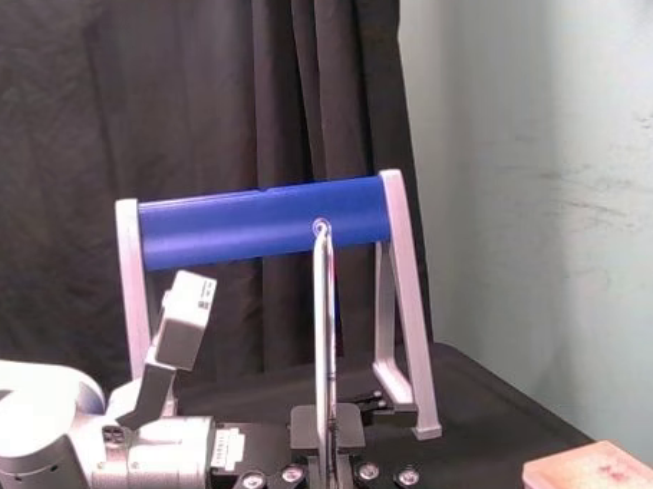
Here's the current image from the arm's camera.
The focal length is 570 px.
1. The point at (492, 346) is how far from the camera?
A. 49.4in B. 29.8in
A
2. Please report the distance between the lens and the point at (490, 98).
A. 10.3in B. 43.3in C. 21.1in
B
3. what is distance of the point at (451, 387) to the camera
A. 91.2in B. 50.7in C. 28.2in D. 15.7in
C
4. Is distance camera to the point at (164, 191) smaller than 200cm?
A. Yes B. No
A
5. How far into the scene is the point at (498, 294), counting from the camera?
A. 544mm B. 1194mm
B
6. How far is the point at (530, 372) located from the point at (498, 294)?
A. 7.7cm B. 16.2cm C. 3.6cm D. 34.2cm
B
